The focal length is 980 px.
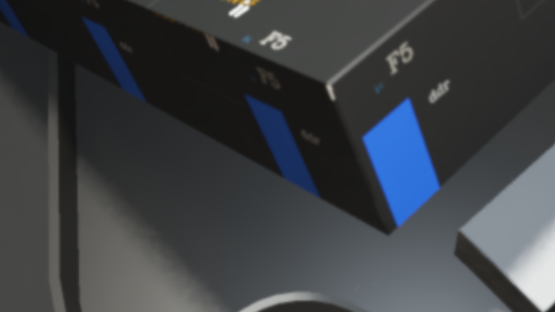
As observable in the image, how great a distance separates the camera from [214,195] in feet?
1.622

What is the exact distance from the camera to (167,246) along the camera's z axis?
1.591 ft

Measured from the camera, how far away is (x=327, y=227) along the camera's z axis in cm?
48.1

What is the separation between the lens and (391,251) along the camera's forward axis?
0.472m

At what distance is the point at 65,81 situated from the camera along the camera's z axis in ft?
1.671
